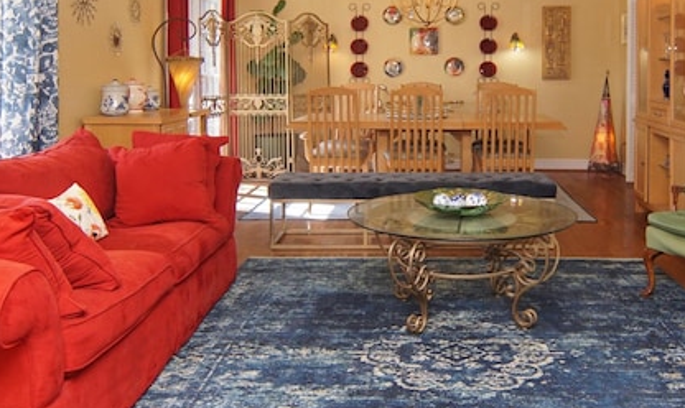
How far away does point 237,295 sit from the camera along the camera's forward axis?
495 centimetres

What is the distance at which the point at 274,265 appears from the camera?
5.68 m

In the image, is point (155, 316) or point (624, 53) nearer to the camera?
point (155, 316)

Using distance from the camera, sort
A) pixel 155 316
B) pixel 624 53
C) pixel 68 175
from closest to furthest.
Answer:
pixel 155 316 < pixel 68 175 < pixel 624 53

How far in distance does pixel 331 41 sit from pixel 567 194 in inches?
143

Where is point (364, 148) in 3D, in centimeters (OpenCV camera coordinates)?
(18, -45, 741)

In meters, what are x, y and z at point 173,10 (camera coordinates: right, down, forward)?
(-1.52, -1.74, 8.24)

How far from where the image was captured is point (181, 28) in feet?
27.2

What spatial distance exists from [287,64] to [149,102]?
2794 mm

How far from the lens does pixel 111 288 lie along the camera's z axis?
314cm

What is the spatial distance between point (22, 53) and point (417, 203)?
7.77ft

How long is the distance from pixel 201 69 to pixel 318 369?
632 centimetres

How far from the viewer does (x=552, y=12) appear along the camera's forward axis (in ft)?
34.7

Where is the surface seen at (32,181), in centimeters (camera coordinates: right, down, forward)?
(-132, -10, 394)

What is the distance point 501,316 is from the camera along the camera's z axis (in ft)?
14.6

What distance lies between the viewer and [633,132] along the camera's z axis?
9.58m

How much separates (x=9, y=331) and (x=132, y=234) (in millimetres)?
1842

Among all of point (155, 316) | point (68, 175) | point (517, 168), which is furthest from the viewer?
point (517, 168)

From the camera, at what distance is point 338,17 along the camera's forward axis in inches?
426

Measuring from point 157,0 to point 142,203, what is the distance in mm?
4101

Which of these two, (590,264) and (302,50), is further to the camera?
(302,50)

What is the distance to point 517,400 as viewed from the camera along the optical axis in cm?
335

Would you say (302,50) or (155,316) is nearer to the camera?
(155,316)
